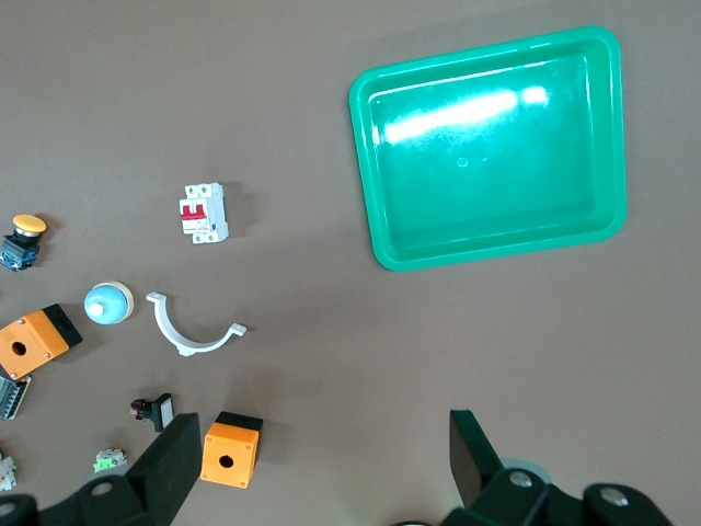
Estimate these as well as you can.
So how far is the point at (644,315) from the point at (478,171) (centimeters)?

31.7 cm

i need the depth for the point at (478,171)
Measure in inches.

22.5 in

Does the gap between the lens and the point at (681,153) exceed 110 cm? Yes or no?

no

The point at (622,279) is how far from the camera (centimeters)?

59.0 cm

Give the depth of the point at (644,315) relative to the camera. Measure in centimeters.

59.9 cm

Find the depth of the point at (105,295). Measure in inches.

23.9 in

